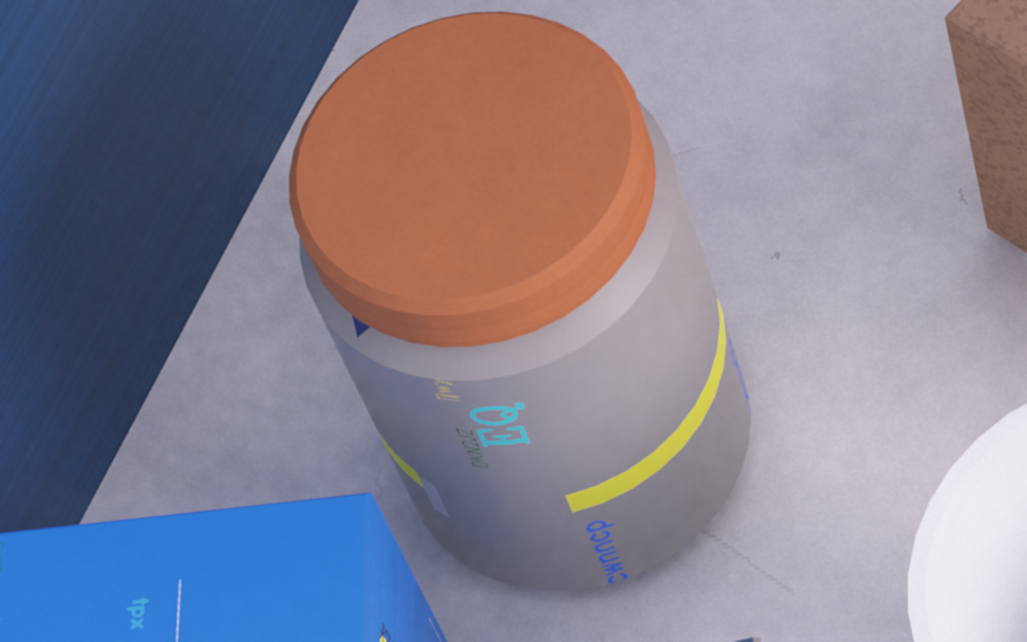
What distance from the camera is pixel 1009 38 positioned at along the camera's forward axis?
27.55 inches

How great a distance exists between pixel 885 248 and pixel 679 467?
8.3 centimetres

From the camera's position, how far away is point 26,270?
2.408 ft

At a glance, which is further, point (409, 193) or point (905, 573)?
point (905, 573)

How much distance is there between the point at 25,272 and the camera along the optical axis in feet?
2.407

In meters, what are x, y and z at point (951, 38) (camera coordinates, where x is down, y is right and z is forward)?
(-0.054, 0.084, 0.712)

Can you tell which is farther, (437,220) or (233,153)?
(233,153)

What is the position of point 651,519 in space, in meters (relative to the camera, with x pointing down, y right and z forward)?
(0.039, 0.027, 0.724)

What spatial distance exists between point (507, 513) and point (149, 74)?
0.123 m

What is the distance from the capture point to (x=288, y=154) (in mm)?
819

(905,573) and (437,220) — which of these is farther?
(905,573)

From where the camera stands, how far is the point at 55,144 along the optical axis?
28.83 inches

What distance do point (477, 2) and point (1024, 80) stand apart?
0.167m

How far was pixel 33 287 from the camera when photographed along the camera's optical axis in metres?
0.738

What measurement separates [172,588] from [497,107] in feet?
0.355

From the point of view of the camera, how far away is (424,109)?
0.680m

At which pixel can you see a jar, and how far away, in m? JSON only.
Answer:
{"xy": [521, 298], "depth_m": 0.655}

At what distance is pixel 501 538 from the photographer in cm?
72.4
